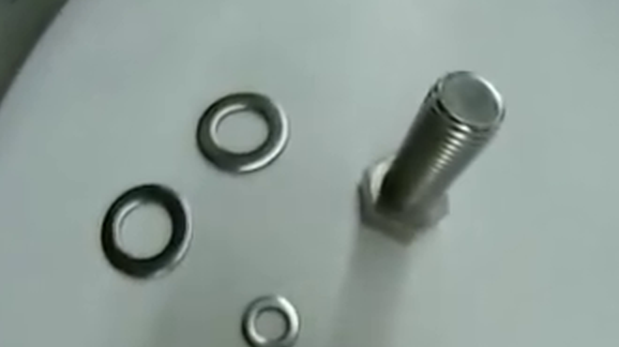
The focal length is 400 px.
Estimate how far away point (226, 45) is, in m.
0.165
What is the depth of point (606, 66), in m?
0.170
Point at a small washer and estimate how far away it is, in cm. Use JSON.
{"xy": [235, 162], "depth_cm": 14.5}
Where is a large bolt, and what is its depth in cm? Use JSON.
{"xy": [402, 194], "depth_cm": 11.8}
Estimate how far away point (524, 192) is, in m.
0.143
